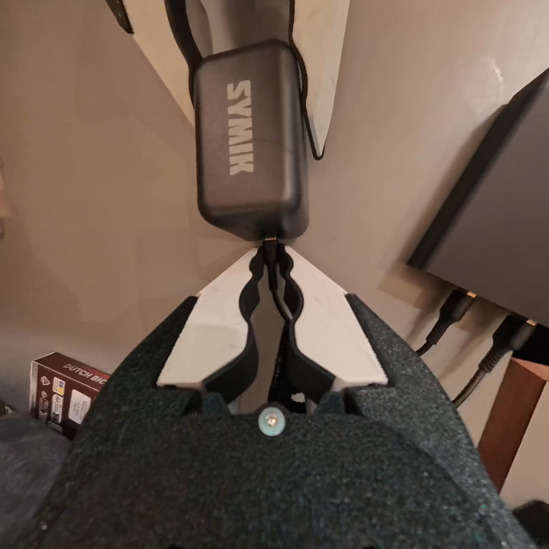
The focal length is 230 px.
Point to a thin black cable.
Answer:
(272, 267)

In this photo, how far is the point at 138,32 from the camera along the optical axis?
0.314ft

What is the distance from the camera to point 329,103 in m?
0.110

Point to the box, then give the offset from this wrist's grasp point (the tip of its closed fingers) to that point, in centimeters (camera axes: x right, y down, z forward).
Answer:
[249, 142], offset (-0.9, -3.9, -5.8)

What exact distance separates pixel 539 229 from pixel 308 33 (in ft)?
0.435

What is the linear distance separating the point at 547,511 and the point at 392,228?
0.638ft

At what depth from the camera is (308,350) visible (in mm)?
72

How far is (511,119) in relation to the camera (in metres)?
0.110

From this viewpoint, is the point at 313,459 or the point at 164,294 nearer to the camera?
the point at 313,459

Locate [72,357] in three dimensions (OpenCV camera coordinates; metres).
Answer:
(-0.191, 0.079, 0.218)

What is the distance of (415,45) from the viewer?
0.129 meters

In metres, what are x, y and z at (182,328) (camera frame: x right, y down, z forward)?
(-0.032, 0.019, 0.080)

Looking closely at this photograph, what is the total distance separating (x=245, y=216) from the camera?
0.097 m

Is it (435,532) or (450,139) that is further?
(450,139)

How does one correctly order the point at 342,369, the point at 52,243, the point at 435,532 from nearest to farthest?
the point at 435,532 → the point at 342,369 → the point at 52,243

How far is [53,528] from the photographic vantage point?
3.9 cm

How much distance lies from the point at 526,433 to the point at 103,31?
394 millimetres

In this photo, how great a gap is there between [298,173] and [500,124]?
0.113m

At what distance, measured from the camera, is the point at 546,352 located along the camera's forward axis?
132 millimetres
